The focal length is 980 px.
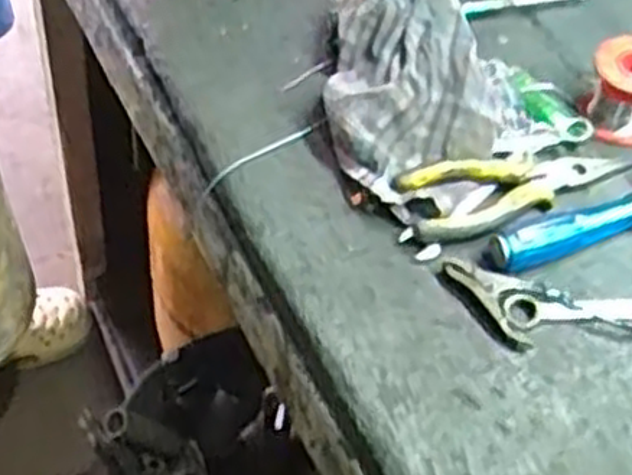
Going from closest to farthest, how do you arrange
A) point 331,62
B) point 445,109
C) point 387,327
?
point 387,327 < point 445,109 < point 331,62

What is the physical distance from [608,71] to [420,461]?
0.300 m

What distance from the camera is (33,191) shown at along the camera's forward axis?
1.653 m

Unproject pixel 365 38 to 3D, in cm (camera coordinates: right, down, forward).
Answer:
(3.7, -14.9, 73.0)

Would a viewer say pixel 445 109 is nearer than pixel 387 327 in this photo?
No

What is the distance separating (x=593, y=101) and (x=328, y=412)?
0.303 m

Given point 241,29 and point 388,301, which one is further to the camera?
point 241,29

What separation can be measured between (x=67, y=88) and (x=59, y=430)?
0.561 meters

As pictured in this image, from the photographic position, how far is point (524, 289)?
0.626 meters

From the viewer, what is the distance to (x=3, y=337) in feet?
3.138

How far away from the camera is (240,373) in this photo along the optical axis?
1.026 meters

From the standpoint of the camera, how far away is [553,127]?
698 mm

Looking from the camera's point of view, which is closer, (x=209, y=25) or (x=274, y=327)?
(x=274, y=327)

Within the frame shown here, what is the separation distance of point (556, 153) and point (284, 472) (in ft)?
1.544

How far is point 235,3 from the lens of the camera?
0.803 metres

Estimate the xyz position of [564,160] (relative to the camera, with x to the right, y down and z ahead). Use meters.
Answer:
(0.166, -0.053, 0.684)

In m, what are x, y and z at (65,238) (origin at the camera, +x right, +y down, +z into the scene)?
(-0.426, 0.004, 1.634)

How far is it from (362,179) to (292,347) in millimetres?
125

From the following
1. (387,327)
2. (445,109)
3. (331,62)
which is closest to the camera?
(387,327)

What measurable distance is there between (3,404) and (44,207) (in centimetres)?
34.2

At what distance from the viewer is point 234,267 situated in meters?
0.686

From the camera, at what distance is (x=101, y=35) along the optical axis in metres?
0.825

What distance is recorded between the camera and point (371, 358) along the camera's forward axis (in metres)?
0.596
